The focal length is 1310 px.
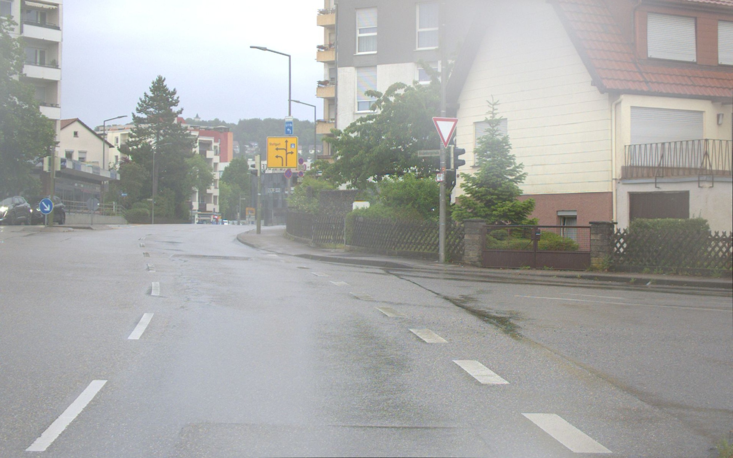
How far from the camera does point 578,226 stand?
29.4m

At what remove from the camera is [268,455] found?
7.96 metres

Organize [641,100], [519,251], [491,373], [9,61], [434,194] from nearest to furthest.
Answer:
[491,373] < [519,251] < [641,100] < [434,194] < [9,61]

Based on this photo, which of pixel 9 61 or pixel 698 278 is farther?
pixel 9 61

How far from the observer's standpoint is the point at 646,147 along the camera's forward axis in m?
32.7

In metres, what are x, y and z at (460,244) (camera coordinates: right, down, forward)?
(2.36, 0.47, 31.98)

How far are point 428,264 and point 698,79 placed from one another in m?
9.10

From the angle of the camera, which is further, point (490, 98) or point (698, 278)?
point (490, 98)

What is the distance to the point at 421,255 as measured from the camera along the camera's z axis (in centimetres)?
3283

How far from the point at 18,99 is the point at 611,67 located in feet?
162

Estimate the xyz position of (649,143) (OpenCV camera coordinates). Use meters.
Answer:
(7.14, -2.02, 32.76)

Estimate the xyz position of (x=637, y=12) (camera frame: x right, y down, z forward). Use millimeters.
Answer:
(7111, -5465, 33982)

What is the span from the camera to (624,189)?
107 feet

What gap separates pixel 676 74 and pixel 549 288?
40.5 feet

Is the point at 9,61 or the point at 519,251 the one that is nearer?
the point at 519,251

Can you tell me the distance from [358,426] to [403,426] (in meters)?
0.31

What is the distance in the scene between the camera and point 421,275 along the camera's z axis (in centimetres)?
2693

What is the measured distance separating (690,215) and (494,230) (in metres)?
4.61

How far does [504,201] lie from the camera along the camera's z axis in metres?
32.2

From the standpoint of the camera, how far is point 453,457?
7.91 m

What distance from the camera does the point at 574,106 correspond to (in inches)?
1353

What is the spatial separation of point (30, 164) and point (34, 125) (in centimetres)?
347

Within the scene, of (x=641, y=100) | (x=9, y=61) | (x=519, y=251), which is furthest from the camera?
(x=9, y=61)
